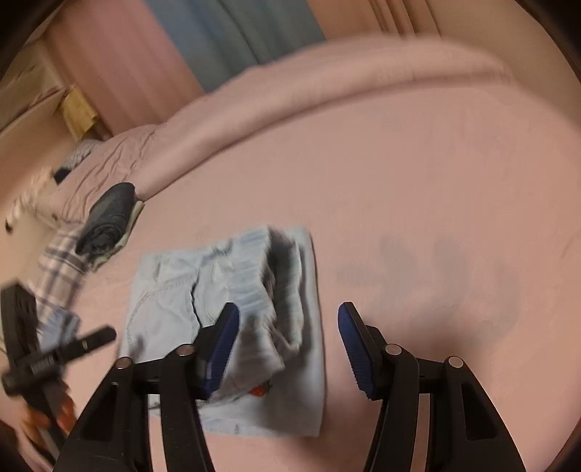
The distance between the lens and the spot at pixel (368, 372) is 0.068 m.
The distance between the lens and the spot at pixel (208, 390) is 0.063 m.
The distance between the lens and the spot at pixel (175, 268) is 0.240 m.
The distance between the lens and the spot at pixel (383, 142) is 0.280 m.
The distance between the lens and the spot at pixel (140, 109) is 0.966 m.
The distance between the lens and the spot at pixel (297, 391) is 0.141 m.
